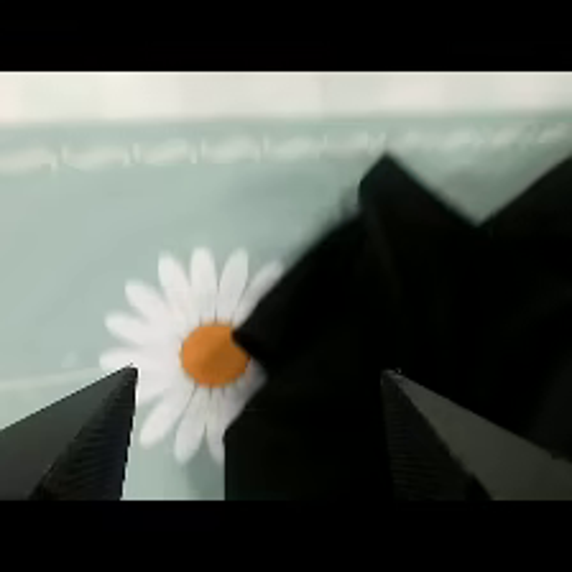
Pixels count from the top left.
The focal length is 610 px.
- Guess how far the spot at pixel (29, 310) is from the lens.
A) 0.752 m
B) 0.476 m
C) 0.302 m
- C
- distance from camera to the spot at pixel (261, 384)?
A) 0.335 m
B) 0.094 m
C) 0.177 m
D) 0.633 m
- A
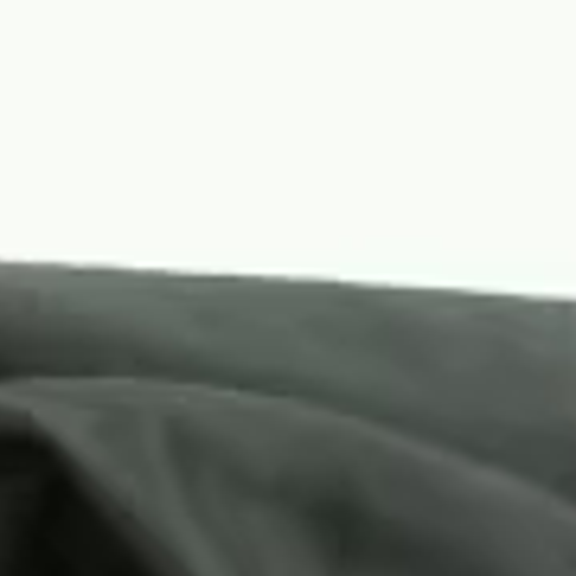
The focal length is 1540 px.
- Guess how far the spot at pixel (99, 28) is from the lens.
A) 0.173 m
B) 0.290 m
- A
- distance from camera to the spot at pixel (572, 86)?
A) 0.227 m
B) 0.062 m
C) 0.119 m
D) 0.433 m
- A
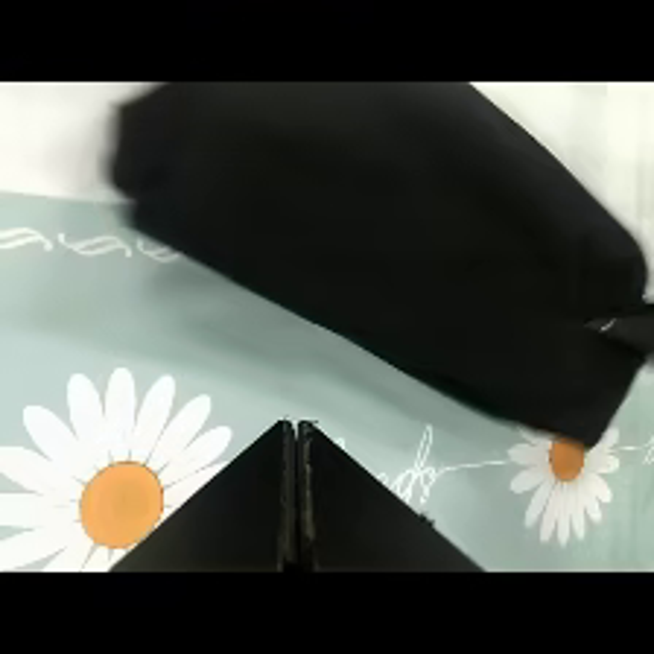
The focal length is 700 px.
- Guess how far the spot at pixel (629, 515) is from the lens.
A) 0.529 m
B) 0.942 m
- A
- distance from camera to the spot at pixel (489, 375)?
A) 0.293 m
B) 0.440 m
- B
